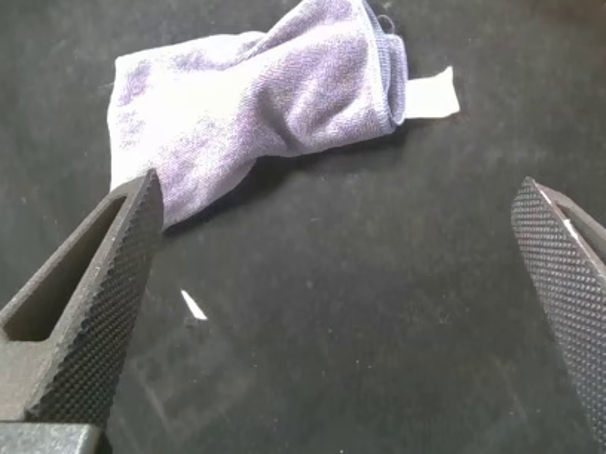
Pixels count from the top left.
Input: How far is the spot at pixel column 269, row 383 from me, looking through this camera (cm)?
Output: 23.0 cm.
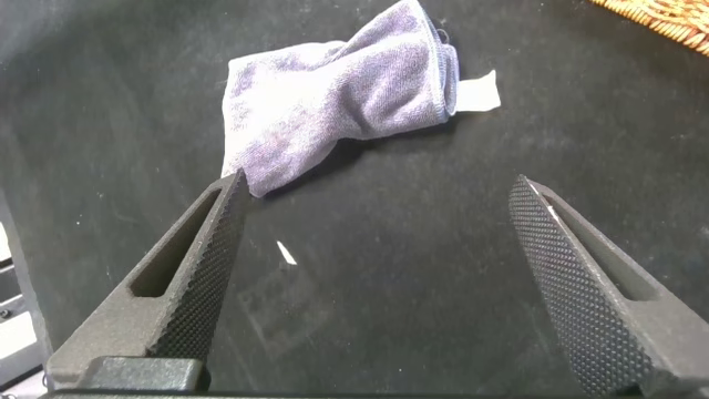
Input: How far is the spot at pixel column 135, row 349 from me, looking through this camera (cm)?
Output: 6.6 cm.
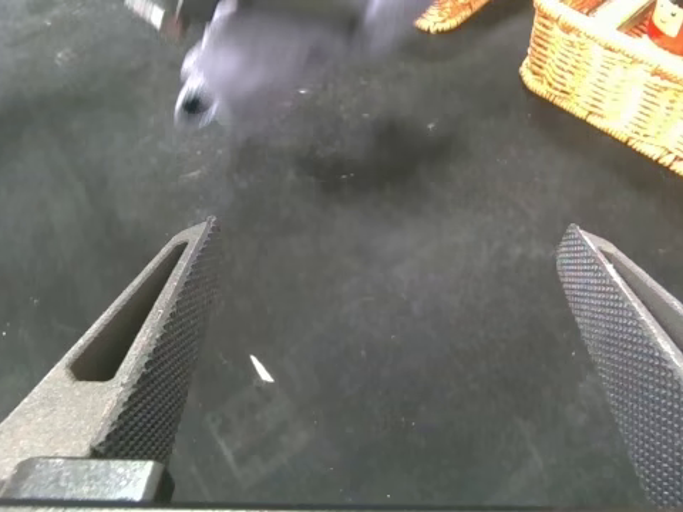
Input: How far is the spot at pixel column 101, row 74 from me, looking through this camera (cm)?
Output: 45.2 cm.
